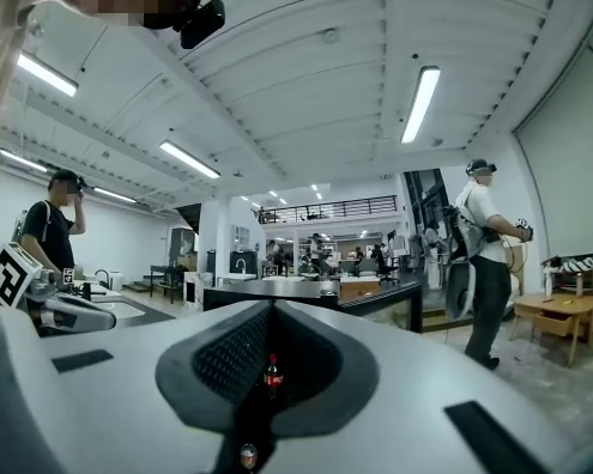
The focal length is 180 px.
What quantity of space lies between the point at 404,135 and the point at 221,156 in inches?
115.12

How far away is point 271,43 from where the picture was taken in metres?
1.041

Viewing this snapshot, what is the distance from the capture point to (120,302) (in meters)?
1.035

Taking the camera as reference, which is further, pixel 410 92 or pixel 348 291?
pixel 348 291

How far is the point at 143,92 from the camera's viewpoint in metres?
1.211

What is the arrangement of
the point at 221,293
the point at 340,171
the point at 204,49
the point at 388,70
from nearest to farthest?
1. the point at 221,293
2. the point at 204,49
3. the point at 388,70
4. the point at 340,171

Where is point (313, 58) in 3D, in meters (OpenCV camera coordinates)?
(0.209, -1.698, 1.226)

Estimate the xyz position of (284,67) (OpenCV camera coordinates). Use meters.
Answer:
(-0.082, -1.676, 1.318)

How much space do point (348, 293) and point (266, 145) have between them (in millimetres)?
2766

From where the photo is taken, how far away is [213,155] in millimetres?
2743

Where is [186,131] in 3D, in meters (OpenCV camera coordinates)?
(-1.594, -1.509, 2.030)

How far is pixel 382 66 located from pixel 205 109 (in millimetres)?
2002

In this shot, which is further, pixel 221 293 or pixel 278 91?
pixel 278 91

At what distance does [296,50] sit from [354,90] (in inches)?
33.00

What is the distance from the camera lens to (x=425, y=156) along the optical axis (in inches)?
116.94

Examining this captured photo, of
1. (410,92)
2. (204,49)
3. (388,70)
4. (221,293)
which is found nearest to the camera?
(221,293)

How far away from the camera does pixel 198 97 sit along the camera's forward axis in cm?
134.1

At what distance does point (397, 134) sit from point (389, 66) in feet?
4.440

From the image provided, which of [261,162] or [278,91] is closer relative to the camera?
[278,91]

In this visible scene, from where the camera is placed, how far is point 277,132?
7.732 ft

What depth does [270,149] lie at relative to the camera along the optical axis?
2.766 meters

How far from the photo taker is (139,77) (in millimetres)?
1007

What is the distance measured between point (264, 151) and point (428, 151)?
3220mm
